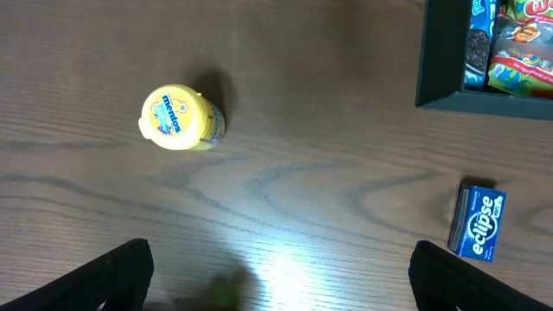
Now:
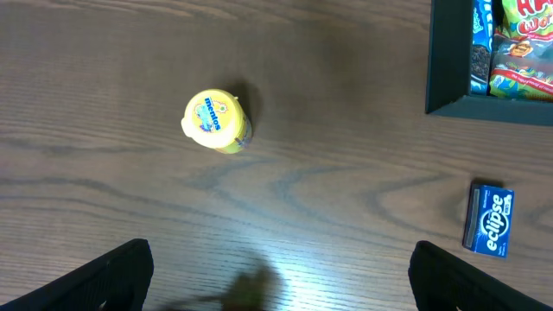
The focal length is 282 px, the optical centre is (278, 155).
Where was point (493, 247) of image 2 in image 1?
[479, 251]
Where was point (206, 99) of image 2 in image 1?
[164, 97]
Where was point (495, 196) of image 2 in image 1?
[485, 198]
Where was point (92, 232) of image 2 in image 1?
[60, 232]
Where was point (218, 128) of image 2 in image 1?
[178, 130]
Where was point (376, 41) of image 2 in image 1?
[364, 23]
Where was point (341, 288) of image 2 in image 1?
[320, 290]
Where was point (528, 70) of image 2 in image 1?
[532, 58]
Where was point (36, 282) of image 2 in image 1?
[5, 283]
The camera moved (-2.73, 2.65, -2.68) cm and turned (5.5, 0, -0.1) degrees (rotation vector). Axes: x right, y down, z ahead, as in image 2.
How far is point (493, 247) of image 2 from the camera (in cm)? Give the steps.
Match in image 1: (479, 251)
Lens distortion: small
Corrected for the turn = (479, 251) rotated by (-5.5, 0, 0.1) degrees = (487, 283)
Disparity in y = 283 - 247 = 36 px
Pixels from centre = 283 - 155 = 128 px
Depth = (focal length * move down - pixels from centre * move ahead) / disparity = (282 * 2.65 - 128 * (-2.68)) / 36 = (747.3 - (-343.04)) / 36 = 1090.34 / 36 = 30.3 cm
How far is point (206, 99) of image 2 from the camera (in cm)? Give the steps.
Match in image 1: (164, 97)
Lens distortion: small
Corrected for the turn = (164, 97) rotated by (-5.5, 0, 0.1) degrees = (166, 125)
Disparity in x = 166 - 206 = -40 px
Pixels from centre = 166 - 278 = -112 px
Depth = (focal length * move right - pixels from centre * move ahead) / disparity = (282 * (-2.73) - (-112) * (-2.68)) / (-40) = (-769.86 - 300.16) / (-40) = -1070.02 / (-40) = 26.8 cm
